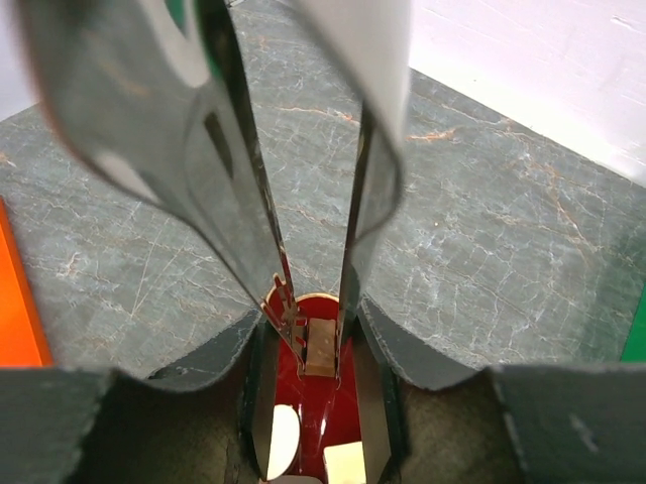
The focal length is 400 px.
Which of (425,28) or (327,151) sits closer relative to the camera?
(327,151)

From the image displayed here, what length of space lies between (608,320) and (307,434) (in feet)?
0.768

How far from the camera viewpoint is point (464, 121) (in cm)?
40.3

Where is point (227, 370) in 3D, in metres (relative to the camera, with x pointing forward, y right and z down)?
(0.077, -0.018, 0.025)

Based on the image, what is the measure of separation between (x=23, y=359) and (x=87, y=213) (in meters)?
0.124

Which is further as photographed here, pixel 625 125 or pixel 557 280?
pixel 625 125

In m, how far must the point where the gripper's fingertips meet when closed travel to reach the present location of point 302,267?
0.158

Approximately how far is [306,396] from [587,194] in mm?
307

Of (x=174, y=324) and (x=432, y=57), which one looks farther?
(x=432, y=57)

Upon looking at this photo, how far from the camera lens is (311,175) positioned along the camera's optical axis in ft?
1.175

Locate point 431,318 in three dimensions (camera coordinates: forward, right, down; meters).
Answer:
(0.287, 0.080, 0.055)

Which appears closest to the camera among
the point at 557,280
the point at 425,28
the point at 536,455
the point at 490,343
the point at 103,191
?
the point at 536,455

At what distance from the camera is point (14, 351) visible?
26.6 cm

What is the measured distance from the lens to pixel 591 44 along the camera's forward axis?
33.9 centimetres

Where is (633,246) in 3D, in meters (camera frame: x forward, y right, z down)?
(0.324, 0.259, 0.003)

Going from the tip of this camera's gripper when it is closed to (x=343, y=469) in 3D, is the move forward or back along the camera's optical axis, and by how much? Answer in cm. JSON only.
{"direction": "forward", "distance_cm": 6.8}

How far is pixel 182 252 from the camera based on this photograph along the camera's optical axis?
0.312 metres

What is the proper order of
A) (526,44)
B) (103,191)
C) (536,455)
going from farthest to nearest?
(526,44) → (103,191) → (536,455)

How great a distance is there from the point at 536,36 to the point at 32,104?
1.639 ft

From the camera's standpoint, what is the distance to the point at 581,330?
0.931ft

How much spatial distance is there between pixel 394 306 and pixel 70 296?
240mm

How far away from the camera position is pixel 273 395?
0.117m

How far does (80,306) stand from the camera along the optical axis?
0.286 metres

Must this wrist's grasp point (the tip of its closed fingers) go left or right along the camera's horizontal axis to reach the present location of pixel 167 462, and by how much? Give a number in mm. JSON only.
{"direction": "left", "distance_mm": 17}

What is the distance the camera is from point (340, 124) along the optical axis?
0.396 metres

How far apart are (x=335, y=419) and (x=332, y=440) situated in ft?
0.039

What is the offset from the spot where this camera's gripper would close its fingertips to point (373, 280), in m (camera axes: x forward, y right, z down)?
(0.153, 0.042, 0.008)
